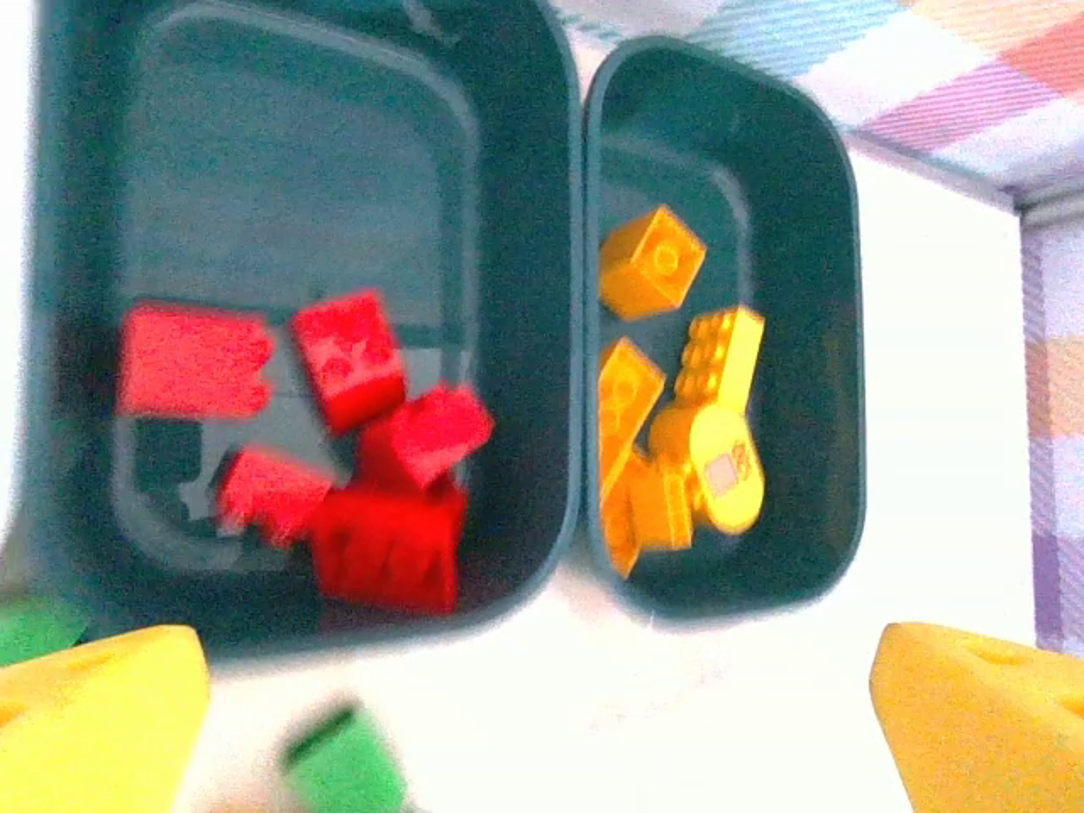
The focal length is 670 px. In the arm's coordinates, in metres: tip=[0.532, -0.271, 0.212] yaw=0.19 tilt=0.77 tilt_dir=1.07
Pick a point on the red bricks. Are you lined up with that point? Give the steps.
Red bricks: at (366, 459)
Where the gripper would land if lowered vertically: (281, 552)
Gap right in the image ≈ 0.026 m
Gap up in the image ≈ 0.034 m
Image right, in the arm's axes = (cos(yaw), sin(yaw)) = (cos(0.19), sin(0.19)) = (0.982, 0.189)
Image up, in the arm's axes = (-sin(yaw), cos(yaw)) = (-0.189, 0.982)
Move = gap right * image right + gap up * image up = 0.026 * (0.982, 0.189) + 0.034 * (-0.189, 0.982) = (0.019, 0.038) m
New position = tip + move = (0.532, -0.271) + (0.019, 0.038) = (0.551, -0.233) m
Length of the move = sqrt(0.019^2 + 0.038^2) = 0.042 m
Lined up (within 0.02 m)? 0.042 >= 0.02, so no
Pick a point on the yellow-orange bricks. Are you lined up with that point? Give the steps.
Yellow-orange bricks: at (678, 422)
Where the gripper would land if lowered vertically: (281, 552)
Gap right in the image ≈ 0.176 m
Gap up in the image ≈ 0.053 m
Image right, in the arm's axes = (cos(yaw), sin(yaw)) = (cos(0.19), sin(0.19)) = (0.982, 0.189)
Image up, in the arm's axes = (-sin(yaw), cos(yaw)) = (-0.189, 0.982)
Move = gap right * image right + gap up * image up = 0.176 * (0.982, 0.189) + 0.053 * (-0.189, 0.982) = (0.163, 0.085) m
New position = tip + move = (0.532, -0.271) + (0.163, 0.085) = (0.695, -0.186) m
Length of the move = sqrt(0.163^2 + 0.085^2) = 0.184 m
Lined up (within 0.02 m)? 0.184 >= 0.02, so no
